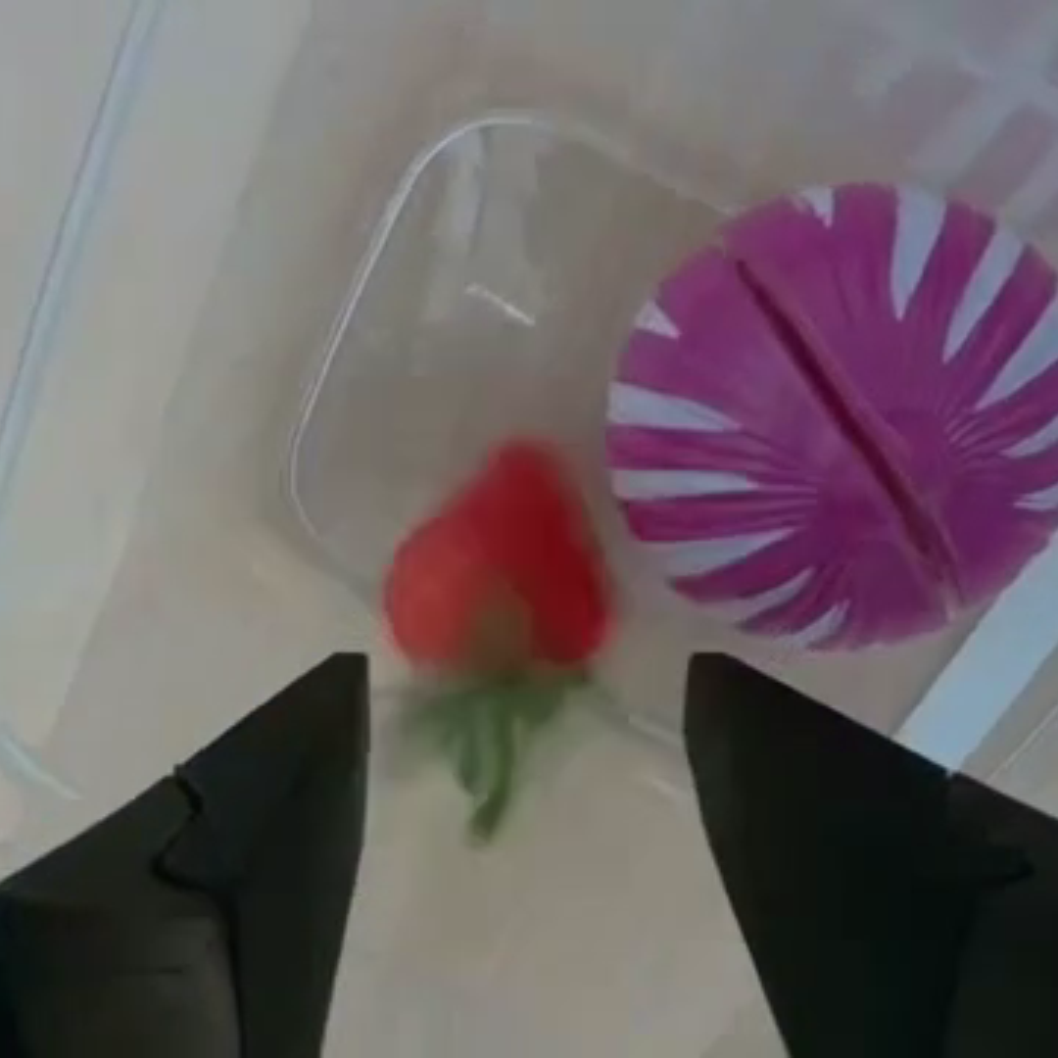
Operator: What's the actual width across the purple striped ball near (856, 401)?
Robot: 2.0 inches
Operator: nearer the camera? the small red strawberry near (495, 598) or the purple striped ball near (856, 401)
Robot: the purple striped ball
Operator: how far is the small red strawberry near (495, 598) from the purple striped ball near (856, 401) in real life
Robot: 2.4 inches
